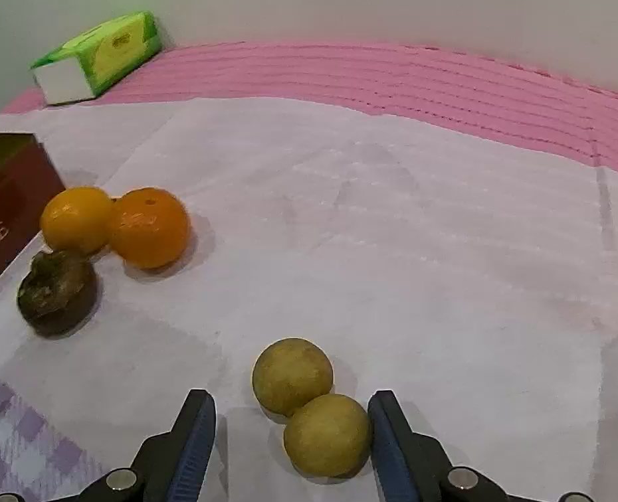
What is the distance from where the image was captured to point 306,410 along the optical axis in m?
0.11

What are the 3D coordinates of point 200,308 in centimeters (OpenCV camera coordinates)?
(-4.5, 2.3, 16.4)

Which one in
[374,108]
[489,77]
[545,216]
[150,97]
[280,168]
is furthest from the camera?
[150,97]

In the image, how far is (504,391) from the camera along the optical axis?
0.410ft

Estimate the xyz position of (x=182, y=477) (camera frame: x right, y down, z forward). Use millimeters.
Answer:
(-27, 48, 74)

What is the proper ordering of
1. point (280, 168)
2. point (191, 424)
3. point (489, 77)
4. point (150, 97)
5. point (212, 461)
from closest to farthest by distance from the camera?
point (191, 424)
point (212, 461)
point (280, 168)
point (489, 77)
point (150, 97)

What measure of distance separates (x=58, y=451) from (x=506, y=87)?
1.201 feet

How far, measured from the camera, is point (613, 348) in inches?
5.07

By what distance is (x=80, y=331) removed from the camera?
16.1 centimetres

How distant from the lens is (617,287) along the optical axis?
148 mm

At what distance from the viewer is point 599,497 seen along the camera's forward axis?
0.09 m

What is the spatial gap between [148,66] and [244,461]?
0.45 metres

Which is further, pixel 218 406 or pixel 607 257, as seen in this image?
pixel 607 257

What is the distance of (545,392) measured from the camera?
0.401ft

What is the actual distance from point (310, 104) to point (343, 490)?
0.25 metres

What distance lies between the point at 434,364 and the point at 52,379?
155 mm

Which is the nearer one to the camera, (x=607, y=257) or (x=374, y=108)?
(x=607, y=257)

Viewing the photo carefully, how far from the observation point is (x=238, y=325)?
15.6cm

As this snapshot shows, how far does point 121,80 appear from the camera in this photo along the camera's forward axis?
1.335 ft

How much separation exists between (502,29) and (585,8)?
0.281 feet

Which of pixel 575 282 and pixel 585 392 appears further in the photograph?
pixel 575 282

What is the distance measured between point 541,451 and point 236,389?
0.356 feet

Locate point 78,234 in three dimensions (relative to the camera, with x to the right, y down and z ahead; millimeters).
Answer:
(-113, -11, 180)
